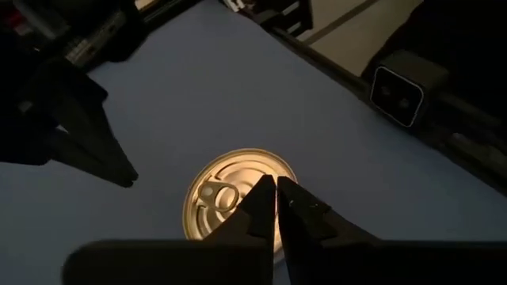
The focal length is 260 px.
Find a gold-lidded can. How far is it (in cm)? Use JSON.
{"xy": [224, 182], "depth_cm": 19.2}
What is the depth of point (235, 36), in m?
0.368
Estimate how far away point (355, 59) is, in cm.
28.3
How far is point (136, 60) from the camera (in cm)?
41.6
